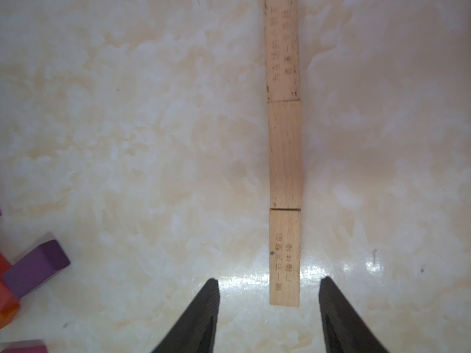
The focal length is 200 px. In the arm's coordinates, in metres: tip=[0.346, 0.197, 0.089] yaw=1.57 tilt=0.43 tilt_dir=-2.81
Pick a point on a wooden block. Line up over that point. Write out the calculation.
Wooden block: pixel (284, 218)
Going straight down, the gripper lands at: (278, 240)
Gap right in the picture ≈ 0.005 m
Gap up in the picture ≈ 0.017 m
Picture right, in the arm's axes = (cos(yaw), sin(yaw)) = (cos(1.57), sin(1.57)) = (0.001, 1.000)
Picture up, in the arm's axes = (-sin(yaw), cos(yaw)) = (-1.000, 0.001)
Move = gap right × picture right + gap up × picture up = 0.005 × (0.001, 1.000) + 0.017 × (-1.000, 0.001) = (-0.017, 0.005) m
Target = tip + move = (0.346, 0.197) + (-0.017, 0.005) = (0.329, 0.202) m
Length of the move = √((-0.017)² + 0.005²) = 0.018 m
Lined up already (within 0.02 m)? 0.018 < 0.02, so yes
